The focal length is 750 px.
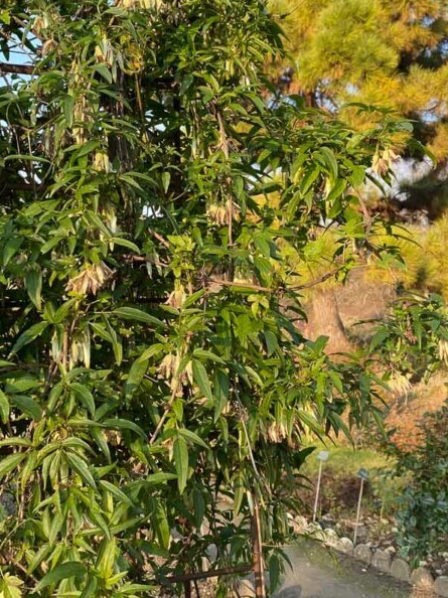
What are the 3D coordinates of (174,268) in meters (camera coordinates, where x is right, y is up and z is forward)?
(-0.08, 0.05, 1.25)

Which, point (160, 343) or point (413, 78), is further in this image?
point (413, 78)

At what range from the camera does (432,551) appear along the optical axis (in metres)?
4.33

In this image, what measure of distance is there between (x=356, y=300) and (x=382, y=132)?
514 inches

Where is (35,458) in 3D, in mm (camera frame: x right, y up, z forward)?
(-262, -222, 1040)

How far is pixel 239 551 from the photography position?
1.44 meters

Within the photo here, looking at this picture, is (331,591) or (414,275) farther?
(414,275)

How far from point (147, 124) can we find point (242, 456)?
0.67 m

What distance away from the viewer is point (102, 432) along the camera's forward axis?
110 cm

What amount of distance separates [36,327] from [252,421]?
383 mm

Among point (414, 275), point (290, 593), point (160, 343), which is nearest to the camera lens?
point (160, 343)

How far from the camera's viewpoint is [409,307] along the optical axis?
136cm

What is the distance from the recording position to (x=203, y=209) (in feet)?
4.80

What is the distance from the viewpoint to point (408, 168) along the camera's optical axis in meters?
10.0

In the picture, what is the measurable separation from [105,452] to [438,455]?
143 inches

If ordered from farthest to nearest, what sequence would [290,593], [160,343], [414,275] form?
[414,275] → [290,593] → [160,343]

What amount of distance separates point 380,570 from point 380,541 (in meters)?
0.45

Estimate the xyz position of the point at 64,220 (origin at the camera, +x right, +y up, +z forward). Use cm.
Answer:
(-24, 12, 111)

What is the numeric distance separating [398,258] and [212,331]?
0.35 meters

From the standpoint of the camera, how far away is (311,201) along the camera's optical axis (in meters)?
1.31

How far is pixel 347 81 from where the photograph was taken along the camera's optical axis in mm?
8476

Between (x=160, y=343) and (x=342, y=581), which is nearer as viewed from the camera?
(x=160, y=343)

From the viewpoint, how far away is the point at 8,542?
105 centimetres
